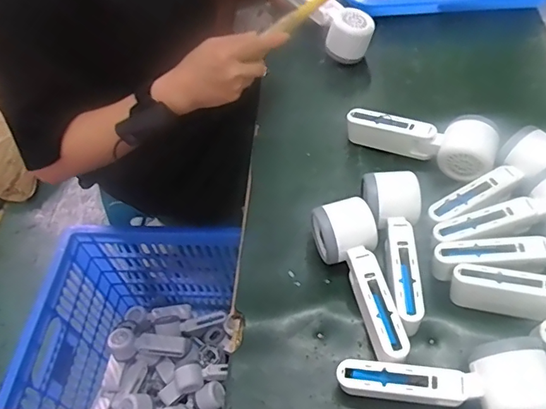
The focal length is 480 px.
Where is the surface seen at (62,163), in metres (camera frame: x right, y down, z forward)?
(-0.264, -0.051, 0.602)

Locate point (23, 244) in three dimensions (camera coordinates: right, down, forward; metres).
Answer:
(-0.722, 0.116, 1.395)

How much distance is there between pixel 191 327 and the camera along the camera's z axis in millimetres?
1134

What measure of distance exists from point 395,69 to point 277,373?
1.442 ft

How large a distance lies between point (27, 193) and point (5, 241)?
15.5 centimetres

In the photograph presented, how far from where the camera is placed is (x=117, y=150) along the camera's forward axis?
60.2cm

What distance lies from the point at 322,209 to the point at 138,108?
0.254m

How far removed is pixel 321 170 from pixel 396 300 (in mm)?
205

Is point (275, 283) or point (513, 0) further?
point (513, 0)

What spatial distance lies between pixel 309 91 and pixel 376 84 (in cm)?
9.2

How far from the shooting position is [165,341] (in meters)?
1.068

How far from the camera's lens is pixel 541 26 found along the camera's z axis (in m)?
0.685

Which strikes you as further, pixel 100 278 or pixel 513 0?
pixel 100 278

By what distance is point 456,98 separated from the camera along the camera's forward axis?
62.8cm

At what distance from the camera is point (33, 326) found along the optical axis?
0.818m

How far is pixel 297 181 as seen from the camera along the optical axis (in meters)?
0.569

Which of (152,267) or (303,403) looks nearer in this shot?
(303,403)

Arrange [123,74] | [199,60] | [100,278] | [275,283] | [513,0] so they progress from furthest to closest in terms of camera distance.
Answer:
[100,278] → [123,74] → [513,0] → [199,60] → [275,283]

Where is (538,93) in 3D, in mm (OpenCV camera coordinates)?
(338, -142, 614)

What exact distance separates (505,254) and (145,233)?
69.7 cm

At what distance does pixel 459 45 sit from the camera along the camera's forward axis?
682 mm

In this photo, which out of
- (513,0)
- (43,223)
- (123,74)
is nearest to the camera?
(513,0)

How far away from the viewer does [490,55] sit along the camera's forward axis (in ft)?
2.175
